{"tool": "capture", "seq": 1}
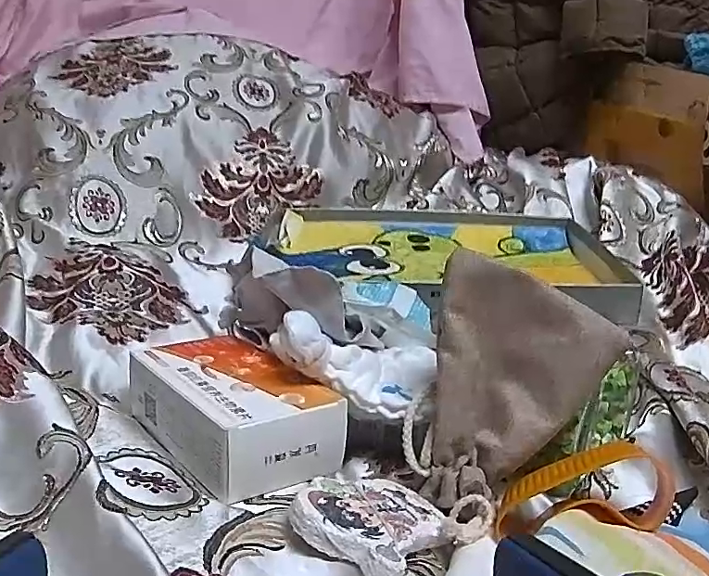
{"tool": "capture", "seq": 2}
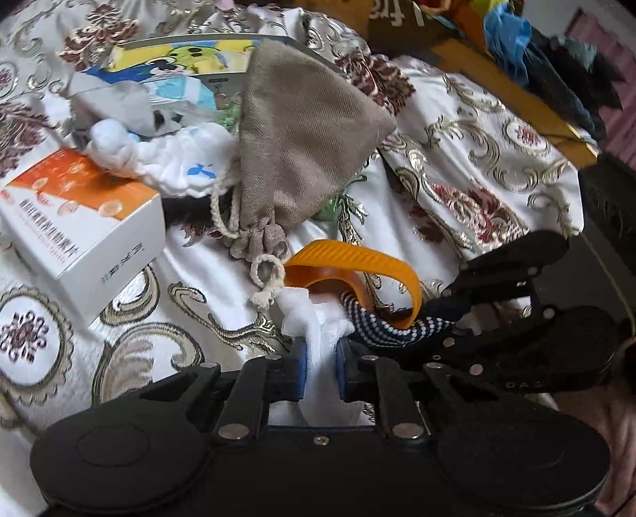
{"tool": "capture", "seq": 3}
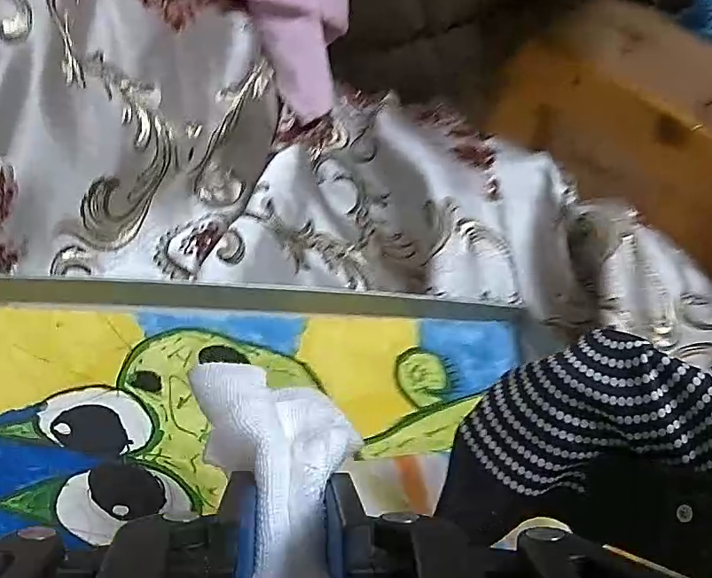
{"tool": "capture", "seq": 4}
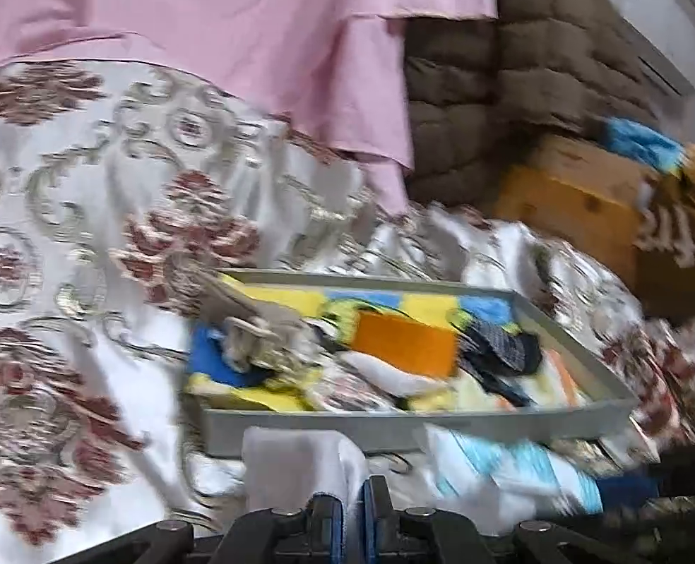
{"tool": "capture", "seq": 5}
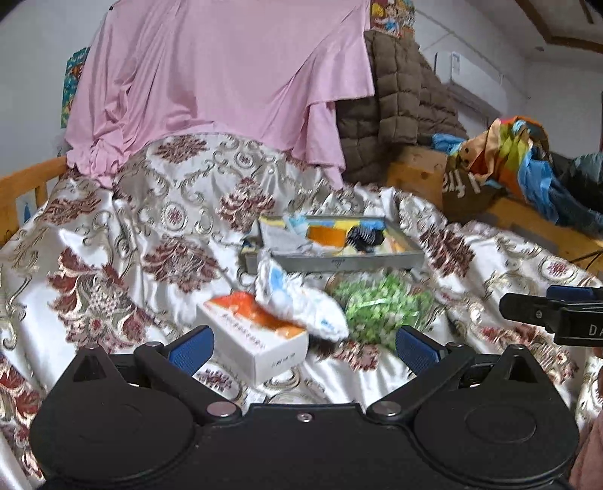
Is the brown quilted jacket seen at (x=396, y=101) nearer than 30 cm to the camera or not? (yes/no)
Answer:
No.
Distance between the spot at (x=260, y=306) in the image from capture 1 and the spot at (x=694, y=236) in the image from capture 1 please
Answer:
53.4 cm.
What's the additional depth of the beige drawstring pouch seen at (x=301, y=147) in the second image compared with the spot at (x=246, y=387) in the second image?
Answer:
10.0 cm.
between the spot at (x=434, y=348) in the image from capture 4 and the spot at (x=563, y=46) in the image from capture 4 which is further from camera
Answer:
The spot at (x=563, y=46) in the image from capture 4.
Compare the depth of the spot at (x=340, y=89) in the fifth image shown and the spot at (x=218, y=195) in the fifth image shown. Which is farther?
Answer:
The spot at (x=340, y=89) in the fifth image shown.
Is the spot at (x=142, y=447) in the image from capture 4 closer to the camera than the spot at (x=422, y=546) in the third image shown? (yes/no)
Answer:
No.
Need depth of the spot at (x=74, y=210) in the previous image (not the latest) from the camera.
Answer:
46.4 cm.
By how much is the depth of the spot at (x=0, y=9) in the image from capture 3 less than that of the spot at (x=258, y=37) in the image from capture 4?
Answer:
65.2 cm.
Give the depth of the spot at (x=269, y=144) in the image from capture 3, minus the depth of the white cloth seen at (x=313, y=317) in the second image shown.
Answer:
30.1 cm.
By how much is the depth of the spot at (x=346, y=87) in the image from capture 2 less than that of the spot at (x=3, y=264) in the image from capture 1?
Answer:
30.0 cm.
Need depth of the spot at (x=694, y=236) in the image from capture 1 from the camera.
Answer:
72.6 cm.
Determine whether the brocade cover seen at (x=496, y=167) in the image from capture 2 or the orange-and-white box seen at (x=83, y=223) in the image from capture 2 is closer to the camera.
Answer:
The orange-and-white box.
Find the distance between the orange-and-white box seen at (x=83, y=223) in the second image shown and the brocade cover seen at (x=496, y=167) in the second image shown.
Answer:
47.6 cm.
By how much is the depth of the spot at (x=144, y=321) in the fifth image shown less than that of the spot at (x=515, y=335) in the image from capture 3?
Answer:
14.5 cm.
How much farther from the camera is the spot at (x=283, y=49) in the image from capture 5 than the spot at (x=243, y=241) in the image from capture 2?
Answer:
82.0 cm.
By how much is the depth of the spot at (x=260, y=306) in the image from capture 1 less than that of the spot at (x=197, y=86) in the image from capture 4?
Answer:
23.5 cm.
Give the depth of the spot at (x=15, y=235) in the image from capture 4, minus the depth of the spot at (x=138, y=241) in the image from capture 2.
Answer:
26.4 cm.
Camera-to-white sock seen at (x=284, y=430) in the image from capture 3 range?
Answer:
15.1 cm.
